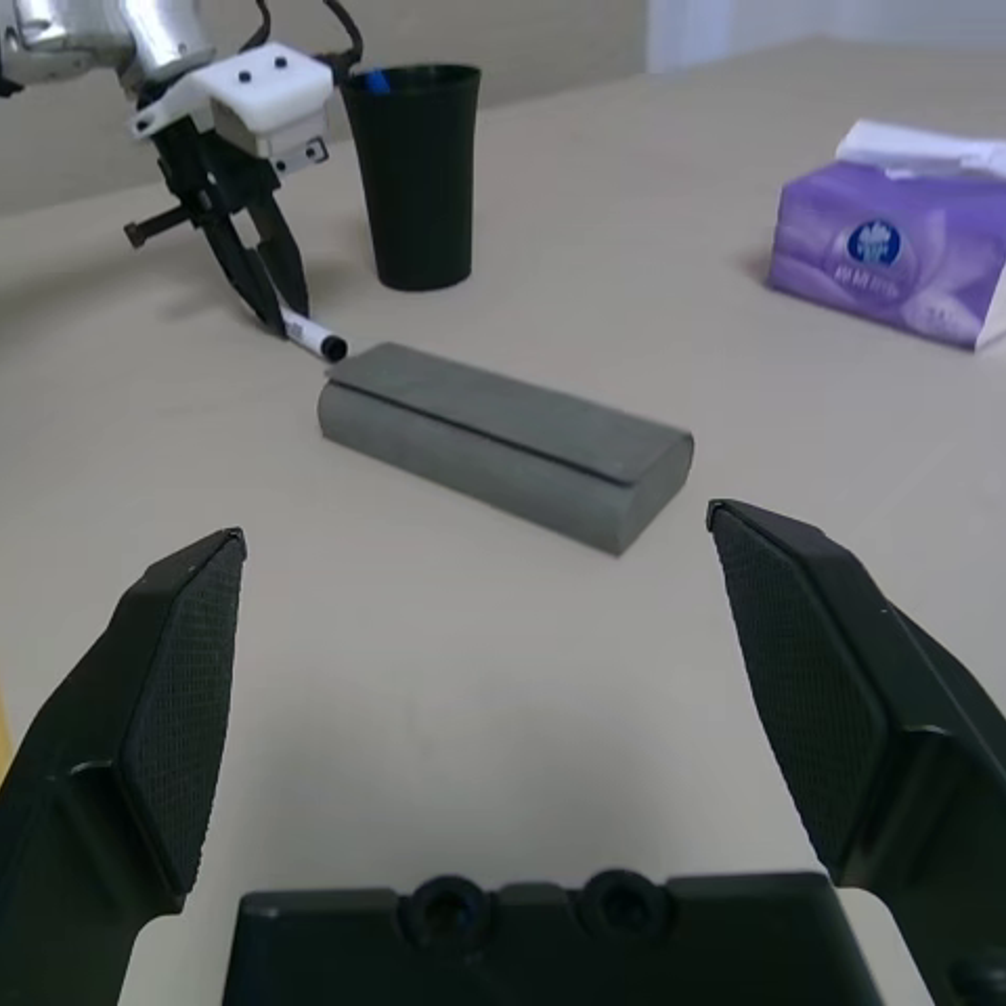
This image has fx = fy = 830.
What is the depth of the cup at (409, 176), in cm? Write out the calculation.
Physical span ≈ 13.4 cm
Opposite edges: (409, 66), (409, 290)
Span in pixels = 290 - 66 = 224 px
Distance from the camera = focal length · physical span / span in pixels = 830 · 13.4 / 224 = 49.7 cm
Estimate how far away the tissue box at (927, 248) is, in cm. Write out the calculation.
Physical span ≈ 10.3 cm
Opposite edges: (906, 332), (955, 137)
Span in pixels = √((955 - 906)² + (332 - 137)²) = 201 px
Distance from the camera = focal length · physical span / span in pixels = 830 · 10.3 / 201 = 42.5 cm
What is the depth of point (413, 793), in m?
0.234
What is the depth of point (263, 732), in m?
0.256
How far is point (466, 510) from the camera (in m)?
0.339
